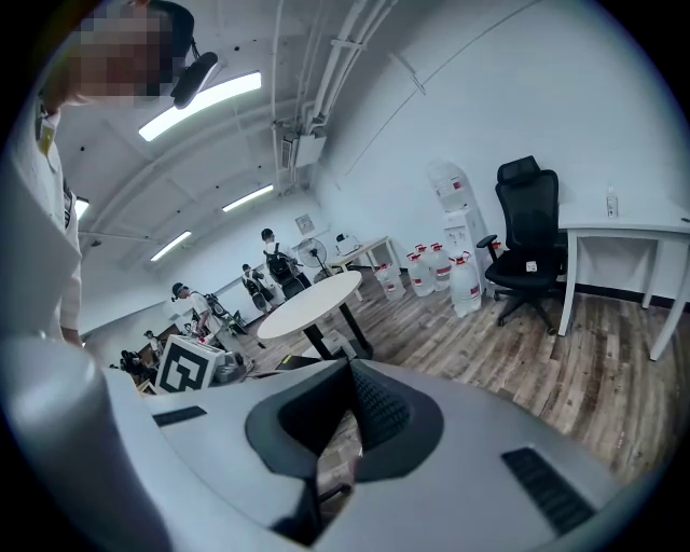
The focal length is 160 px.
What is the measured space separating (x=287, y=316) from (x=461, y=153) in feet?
7.625

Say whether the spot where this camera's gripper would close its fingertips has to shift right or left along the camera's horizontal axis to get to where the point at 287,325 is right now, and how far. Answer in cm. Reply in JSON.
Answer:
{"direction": "left", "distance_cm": 42.6}

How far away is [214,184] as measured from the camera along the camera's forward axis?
2.945 metres

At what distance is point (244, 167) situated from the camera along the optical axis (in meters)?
3.086

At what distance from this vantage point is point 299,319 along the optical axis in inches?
43.68

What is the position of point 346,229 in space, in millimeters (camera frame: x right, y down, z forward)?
(8, -1509, 4752)

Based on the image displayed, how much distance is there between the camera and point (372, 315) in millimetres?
2333

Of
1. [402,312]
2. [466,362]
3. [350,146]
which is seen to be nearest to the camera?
[466,362]

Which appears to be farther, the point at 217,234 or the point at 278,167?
the point at 217,234

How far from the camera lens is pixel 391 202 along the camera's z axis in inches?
100.85

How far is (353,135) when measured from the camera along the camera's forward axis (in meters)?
2.360

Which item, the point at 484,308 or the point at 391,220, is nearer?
the point at 484,308

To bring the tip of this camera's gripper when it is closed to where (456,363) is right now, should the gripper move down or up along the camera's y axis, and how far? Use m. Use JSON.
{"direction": "down", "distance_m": 0.599}

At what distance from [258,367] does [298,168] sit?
5121mm

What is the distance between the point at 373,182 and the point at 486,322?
275.0cm

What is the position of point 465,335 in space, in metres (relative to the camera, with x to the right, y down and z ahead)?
(1.054, 0.504, 1.202)

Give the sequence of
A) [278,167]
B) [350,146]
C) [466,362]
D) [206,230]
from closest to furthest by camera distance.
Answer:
1. [466,362]
2. [350,146]
3. [278,167]
4. [206,230]

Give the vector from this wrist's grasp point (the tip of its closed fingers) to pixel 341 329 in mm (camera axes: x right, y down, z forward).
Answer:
(-72, 723, 2318)

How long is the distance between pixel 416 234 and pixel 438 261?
66.3cm

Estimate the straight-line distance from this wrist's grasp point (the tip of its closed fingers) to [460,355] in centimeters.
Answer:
143.6

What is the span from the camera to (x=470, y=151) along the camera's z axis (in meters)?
1.101

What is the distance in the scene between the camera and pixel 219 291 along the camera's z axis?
15.205ft

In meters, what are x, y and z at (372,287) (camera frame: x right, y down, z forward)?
(0.552, 0.176, 3.379)

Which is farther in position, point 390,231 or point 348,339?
point 390,231

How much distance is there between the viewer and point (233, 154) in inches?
98.54

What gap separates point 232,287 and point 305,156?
457.4 cm

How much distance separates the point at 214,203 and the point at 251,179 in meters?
1.267
